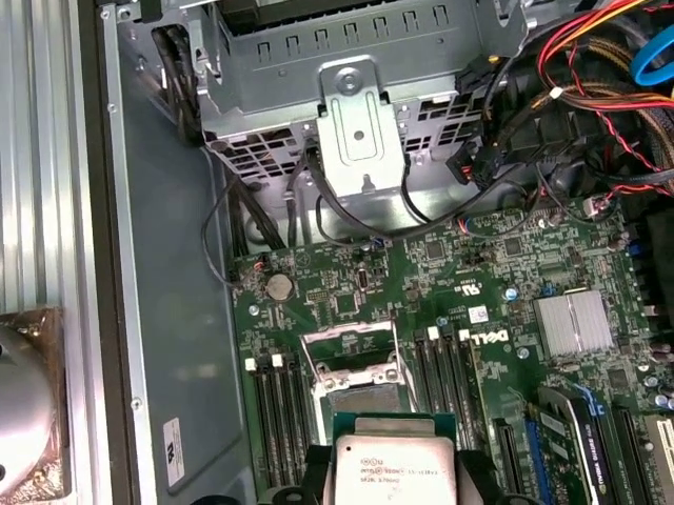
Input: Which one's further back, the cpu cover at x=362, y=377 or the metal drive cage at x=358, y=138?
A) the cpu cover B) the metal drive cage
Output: A)
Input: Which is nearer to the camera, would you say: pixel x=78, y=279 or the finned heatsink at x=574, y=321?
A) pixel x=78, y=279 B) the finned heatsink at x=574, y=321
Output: B)
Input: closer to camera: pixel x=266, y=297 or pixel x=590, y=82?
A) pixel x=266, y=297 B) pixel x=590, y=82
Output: B)
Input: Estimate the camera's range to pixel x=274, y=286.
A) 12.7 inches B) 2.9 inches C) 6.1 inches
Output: A)
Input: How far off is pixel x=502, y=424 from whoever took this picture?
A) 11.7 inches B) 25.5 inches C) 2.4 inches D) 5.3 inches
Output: A)
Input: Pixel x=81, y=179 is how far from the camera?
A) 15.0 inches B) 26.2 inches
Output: A)
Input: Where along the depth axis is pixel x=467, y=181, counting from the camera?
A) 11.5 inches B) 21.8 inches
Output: A)
